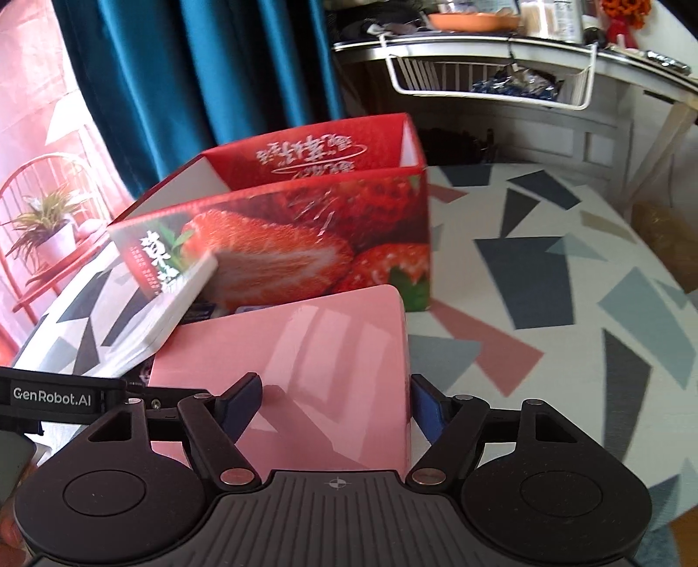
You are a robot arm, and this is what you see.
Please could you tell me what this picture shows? A black gripper is at a smooth pink object on a patterned table, with a red strawberry-printed box just behind it.
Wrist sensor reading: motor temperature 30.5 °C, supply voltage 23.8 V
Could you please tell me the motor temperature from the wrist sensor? The motor temperature is 30.5 °C.
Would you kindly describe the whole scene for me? A black gripper labelled GenRobot.AI reaches over a table covered in a pattern of grey, white and pink angular shapes, where a smooth pink object stands in front of an open red box with strawberries printed on it. Behind the table there is a blue curtain, and to the left are a pink chair and a potted plant. At the back, a cluttered shelf has a white wire basket hanging beneath it.
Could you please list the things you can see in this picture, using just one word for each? Gripper, box, table, curtain, chair, plant, shelf, basket
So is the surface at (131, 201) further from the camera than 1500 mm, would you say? no
